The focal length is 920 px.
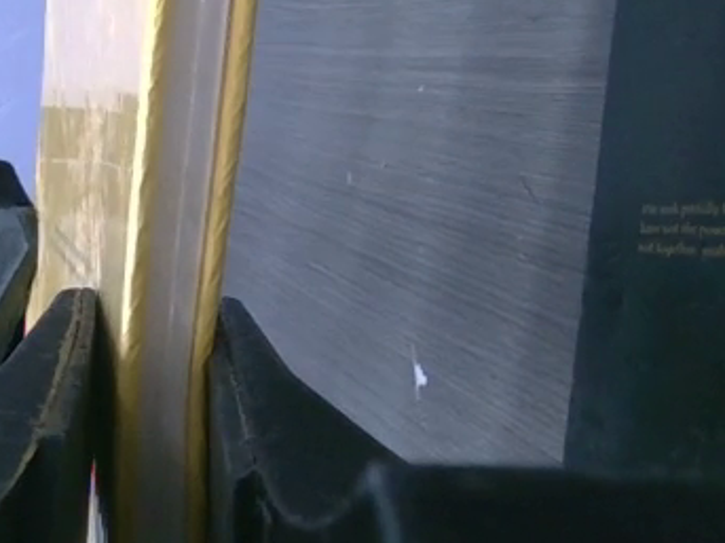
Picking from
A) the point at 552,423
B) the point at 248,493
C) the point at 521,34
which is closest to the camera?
the point at 248,493

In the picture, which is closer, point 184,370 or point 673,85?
point 184,370

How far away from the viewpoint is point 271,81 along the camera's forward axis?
1.896 ft

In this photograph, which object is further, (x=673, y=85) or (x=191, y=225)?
(x=673, y=85)

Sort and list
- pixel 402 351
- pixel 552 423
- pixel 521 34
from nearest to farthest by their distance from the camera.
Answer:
pixel 552 423
pixel 521 34
pixel 402 351

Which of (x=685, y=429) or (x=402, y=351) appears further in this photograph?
(x=402, y=351)

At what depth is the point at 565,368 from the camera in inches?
12.54

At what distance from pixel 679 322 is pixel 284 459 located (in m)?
0.193

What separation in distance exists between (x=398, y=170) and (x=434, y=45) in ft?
0.188

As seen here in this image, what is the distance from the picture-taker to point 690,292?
10.01 inches

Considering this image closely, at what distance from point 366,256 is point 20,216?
0.228 m

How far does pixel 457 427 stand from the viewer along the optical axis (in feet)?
1.197

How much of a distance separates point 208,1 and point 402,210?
32.3 centimetres

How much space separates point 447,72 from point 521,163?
0.071 meters

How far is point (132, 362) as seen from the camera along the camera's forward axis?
10.6 centimetres

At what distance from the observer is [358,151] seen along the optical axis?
464 millimetres

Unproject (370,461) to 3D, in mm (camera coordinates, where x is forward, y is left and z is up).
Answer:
(85, 0, -17)

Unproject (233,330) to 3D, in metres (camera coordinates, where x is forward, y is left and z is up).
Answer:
(0.123, 0.017, -0.008)

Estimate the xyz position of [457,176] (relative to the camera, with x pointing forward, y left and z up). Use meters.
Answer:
(0.384, -0.037, 0.039)

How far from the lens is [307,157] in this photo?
20.26 inches

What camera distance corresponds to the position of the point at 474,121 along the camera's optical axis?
0.378 metres

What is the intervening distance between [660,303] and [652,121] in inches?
2.00

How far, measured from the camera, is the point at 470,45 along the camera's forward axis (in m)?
0.387
